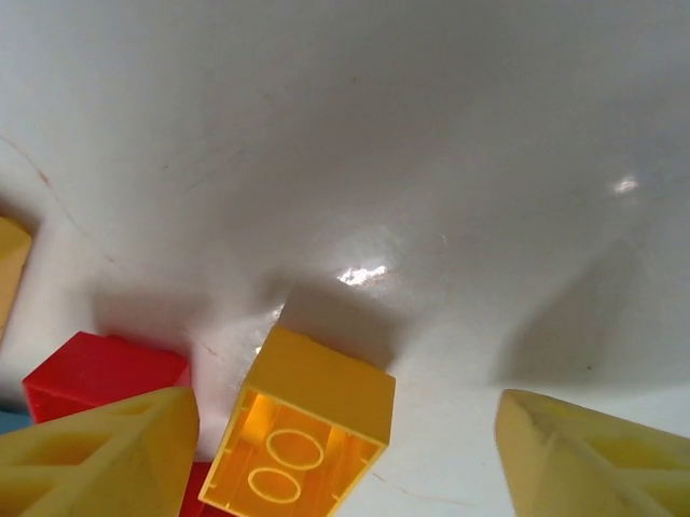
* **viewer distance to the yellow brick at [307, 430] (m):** 0.094
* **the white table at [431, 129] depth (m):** 0.076
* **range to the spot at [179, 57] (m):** 0.078
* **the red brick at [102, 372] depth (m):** 0.103
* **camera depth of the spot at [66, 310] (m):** 0.117
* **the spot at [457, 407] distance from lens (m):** 0.107
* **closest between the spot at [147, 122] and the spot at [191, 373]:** spot at [147, 122]
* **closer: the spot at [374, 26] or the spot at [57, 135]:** spot at [374, 26]
